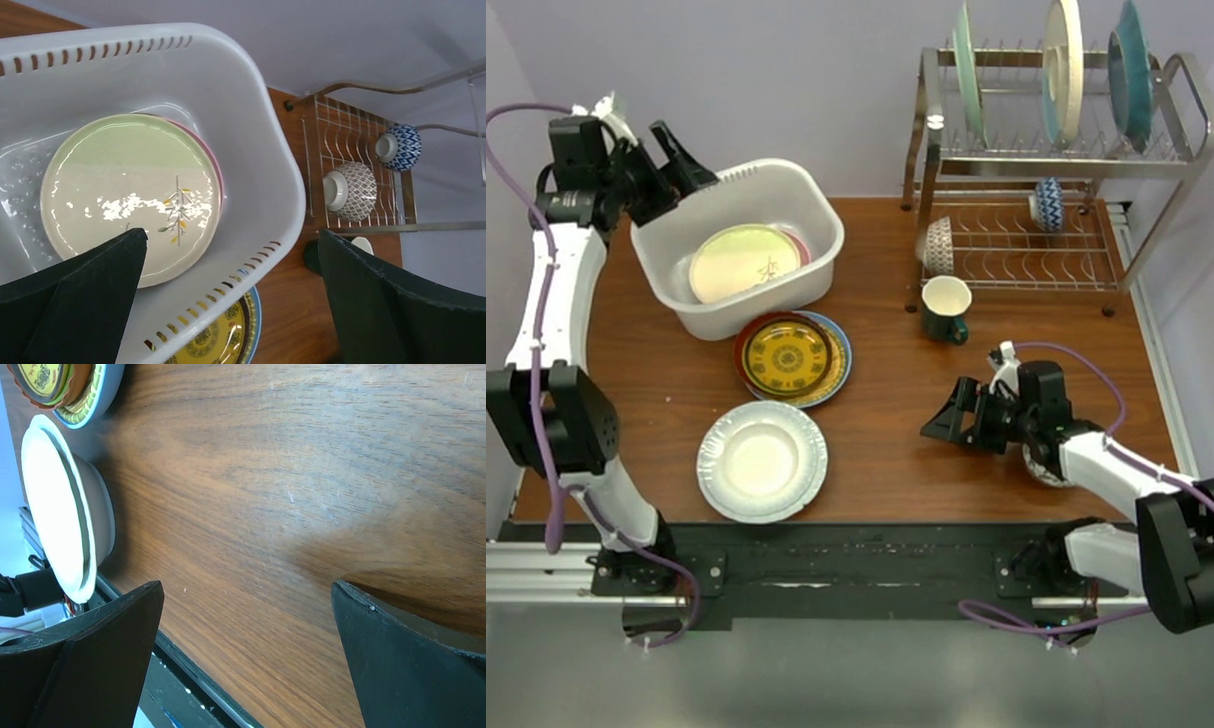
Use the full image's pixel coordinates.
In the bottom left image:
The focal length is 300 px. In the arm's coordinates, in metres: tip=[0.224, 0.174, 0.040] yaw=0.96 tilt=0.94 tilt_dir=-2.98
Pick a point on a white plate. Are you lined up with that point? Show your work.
White plate: at (57, 508)
Where the gripper would land if lowered straight down: (286, 571)
Error right in the image: about -0.285 m
Error up in the image: about 0.017 m
Image right, in the arm's axes = (cos(yaw), sin(yaw)) = (cos(0.96), sin(0.96)) = (0.574, 0.819)
Image up, in the arm's axes = (-sin(yaw), cos(yaw)) = (-0.819, 0.574)
Move = error right * image right + error up * image up = -0.285 * (0.574, 0.819) + 0.017 * (-0.819, 0.574) = (-0.178, -0.224) m
Goal = tip + move = (0.224, 0.174) + (-0.178, -0.224) = (0.046, -0.050) m
Distance to move = sqrt((-0.178)^2 + (-0.224)^2) = 0.286 m
Lined up (within 0.02 m)? 0.286 >= 0.02, so no
